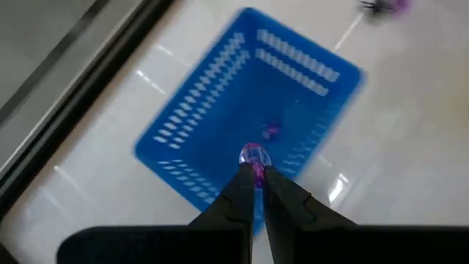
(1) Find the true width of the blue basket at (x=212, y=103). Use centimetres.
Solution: Approximately 15.1 cm.
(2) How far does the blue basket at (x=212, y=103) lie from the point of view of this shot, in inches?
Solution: About 9.3 in from the camera.
